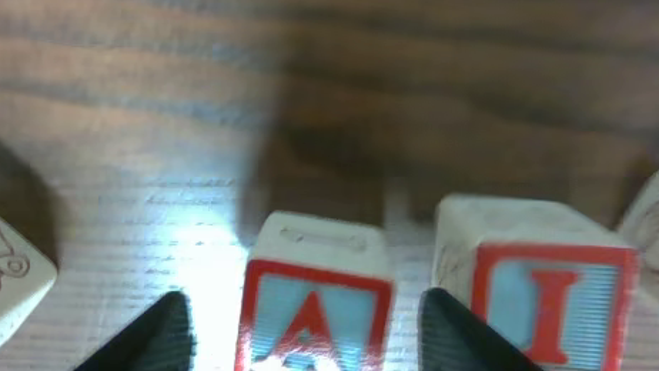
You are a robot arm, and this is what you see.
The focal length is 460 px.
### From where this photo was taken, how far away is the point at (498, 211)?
~4.2 inches

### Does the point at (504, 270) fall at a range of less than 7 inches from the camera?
yep

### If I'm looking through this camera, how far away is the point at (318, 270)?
~3.6 inches

